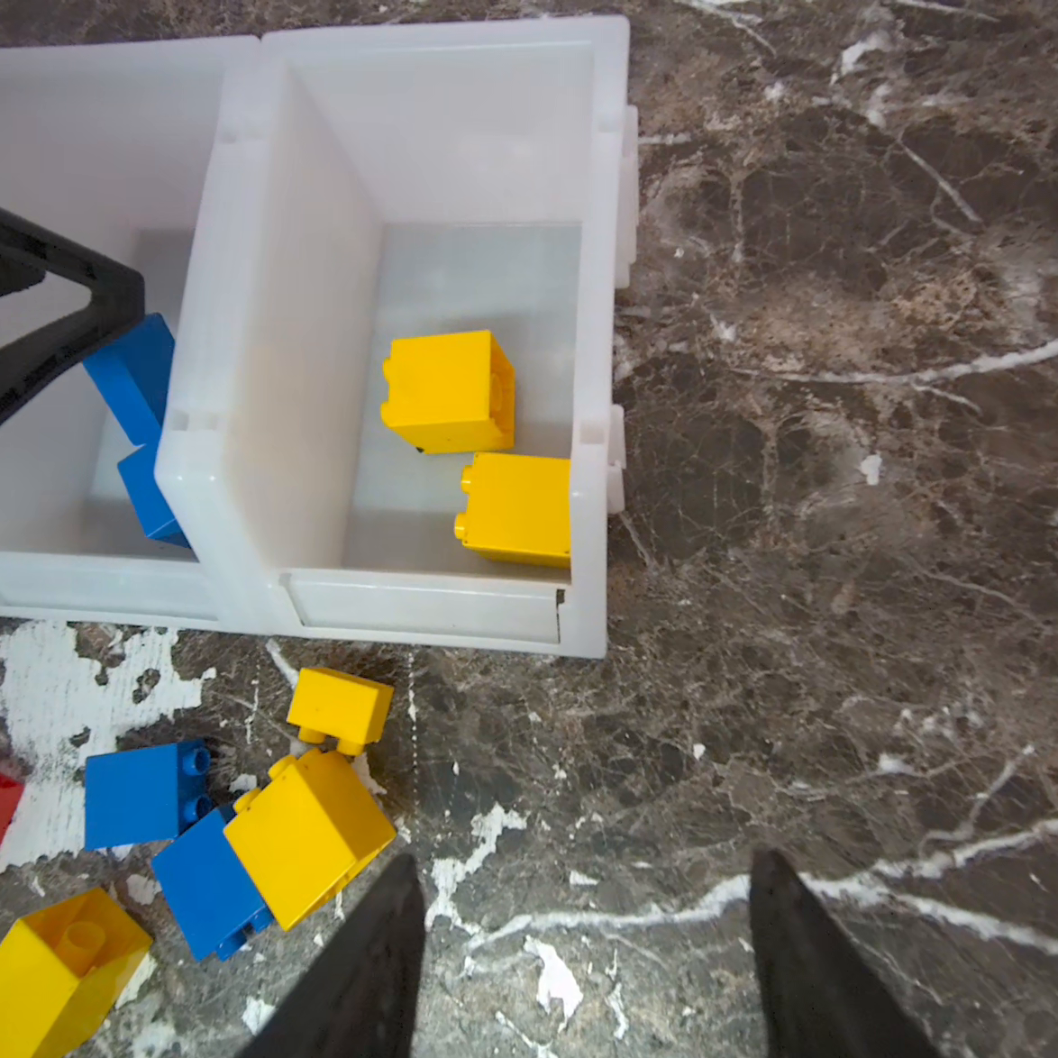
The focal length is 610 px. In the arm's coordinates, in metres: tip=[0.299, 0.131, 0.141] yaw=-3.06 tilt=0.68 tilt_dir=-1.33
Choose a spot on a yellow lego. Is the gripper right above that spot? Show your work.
Yellow lego: pixel (61, 966)
Where the gripper would land: (622, 764)
Error right in the image ≈ -0.187 m
Error up in the image ≈ -0.059 m
Image right, in the arm's axes = (cos(yaw), sin(yaw)) = (cos(-3.06), sin(-3.06)) = (-0.997, -0.082)
Image up, in the arm's axes = (-sin(yaw), cos(yaw)) = (0.082, -0.997)
Move = error right × image right + error up × image up = -0.187 × (-0.997, -0.082) + (-0.059) × (0.082, -0.997) = (0.182, 0.074) m
New position = tip + move = (0.299, 0.131) + (0.182, 0.074) = (0.481, 0.205) m
Length of the move = √(0.182² + 0.074²) = 0.196 m
Lined up (within 0.02 m)? 0.196 ≥ 0.02, so no
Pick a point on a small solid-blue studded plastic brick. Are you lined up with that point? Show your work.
Small solid-blue studded plastic brick: pixel (146, 798)
Where the gripper would land: (622, 764)
Error right in the image ≈ -0.176 m
Error up in the image ≈ -0.012 m
Image right, in the arm's axes = (cos(yaw), sin(yaw)) = (cos(-3.06), sin(-3.06)) = (-0.997, -0.082)
Image up, in the arm's axes = (-sin(yaw), cos(yaw)) = (0.082, -0.997)
Move = error right × image right + error up × image up = -0.176 × (-0.997, -0.082) + (-0.012) × (0.082, -0.997) = (0.174, 0.026) m
New position = tip + move = (0.299, 0.131) + (0.174, 0.026) = (0.473, 0.157) m
Length of the move = √(0.174² + 0.026²) = 0.176 m
Lined up (within 0.02 m)? 0.176 ≥ 0.02, so no
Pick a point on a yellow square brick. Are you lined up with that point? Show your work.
Yellow square brick: pixel (338, 707)
Where the gripper would land: (622, 764)
Error right in the image ≈ -0.103 m
Error up in the image ≈ 0.019 m
Image right, in the arm's axes = (cos(yaw), sin(yaw)) = (cos(-3.06), sin(-3.06)) = (-0.997, -0.082)
Image up, in the arm's axes = (-sin(yaw), cos(yaw)) = (0.082, -0.997)
Move = error right × image right + error up × image up = -0.103 × (-0.997, -0.082) + 0.019 × (0.082, -0.997) = (0.104, -0.010) m
New position = tip + move = (0.299, 0.131) + (0.104, -0.010) = (0.403, 0.121) m
Length of the move = √(0.104² + (-0.010)²) = 0.104 m
Lined up (within 0.02 m)? 0.104 ≥ 0.02, so no
